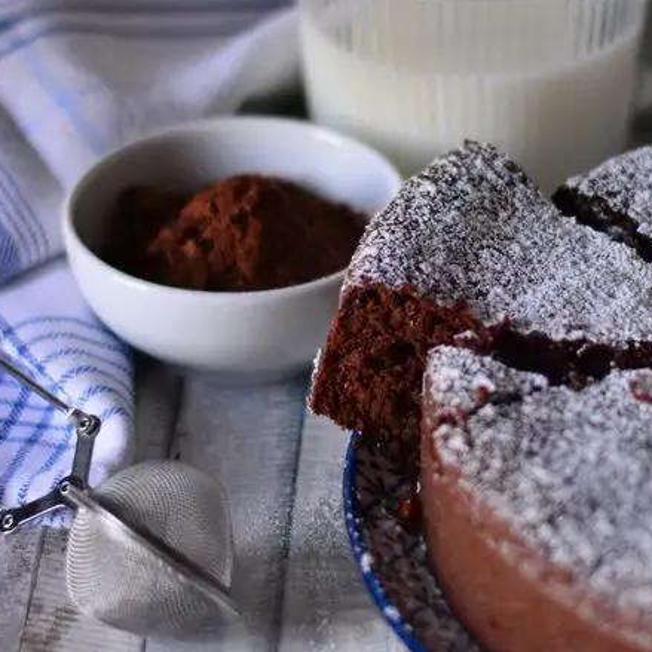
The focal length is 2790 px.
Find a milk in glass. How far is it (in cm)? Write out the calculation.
Location: (471, 46)
Edge pixels: (303, 21), (633, 72)
Span in the image = sqrt((633 - 303)**2 + (72 - 21)**2) = 334 px
Actual span ~ 8.7 cm
Depth = focal length * actual span / span in the image = 2790 * 8.7 / 334 = 72.7 cm
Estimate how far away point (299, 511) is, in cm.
65.7
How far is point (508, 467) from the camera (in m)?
0.585
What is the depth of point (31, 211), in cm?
72.0
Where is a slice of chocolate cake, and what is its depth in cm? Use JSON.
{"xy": [498, 296], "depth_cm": 62.9}
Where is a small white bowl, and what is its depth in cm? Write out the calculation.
Location: (219, 314)
Edge pixels: (100, 317), (372, 149)
Span in the image = sqrt((372 - 100)**2 + (317 - 149)**2) = 320 px
Actual span ~ 7.8 cm
Depth = focal length * actual span / span in the image = 2790 * 7.8 / 320 = 68.0 cm
